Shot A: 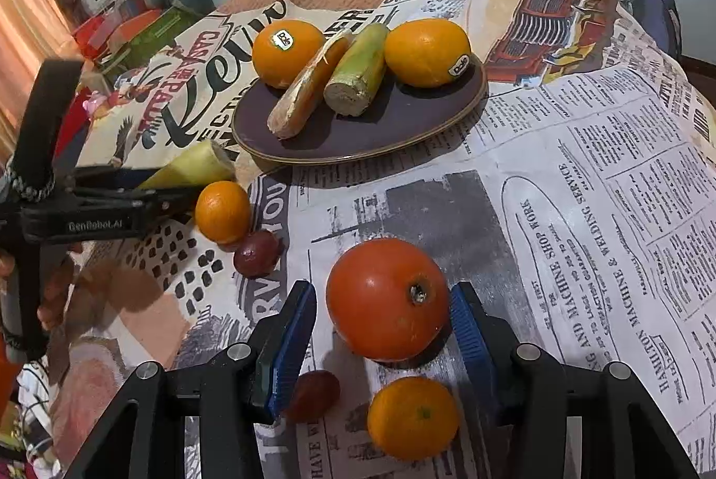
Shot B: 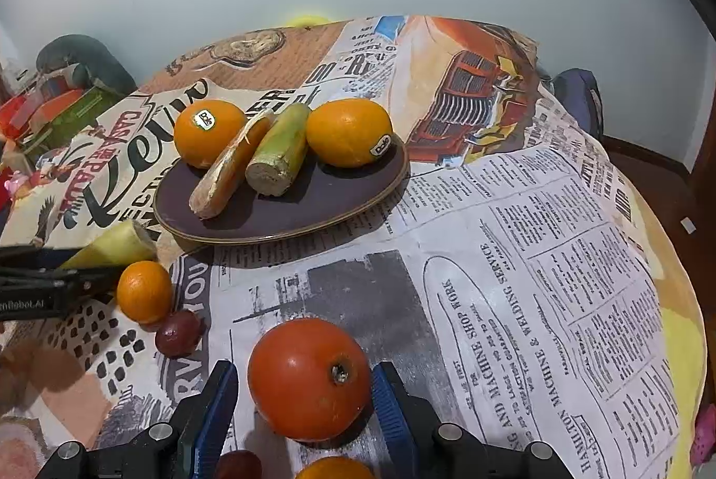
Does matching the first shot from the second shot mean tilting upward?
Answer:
No
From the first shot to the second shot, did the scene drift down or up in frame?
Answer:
Down
